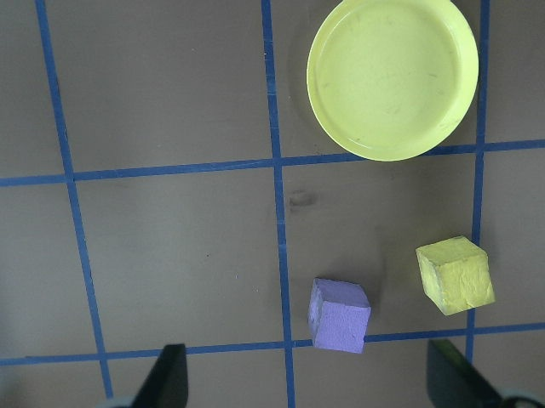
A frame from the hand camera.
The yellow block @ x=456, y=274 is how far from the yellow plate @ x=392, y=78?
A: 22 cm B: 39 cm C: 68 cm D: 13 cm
A: 22 cm
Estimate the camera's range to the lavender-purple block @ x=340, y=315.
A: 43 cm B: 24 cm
A: 43 cm
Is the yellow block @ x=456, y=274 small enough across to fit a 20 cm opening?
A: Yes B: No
A: Yes
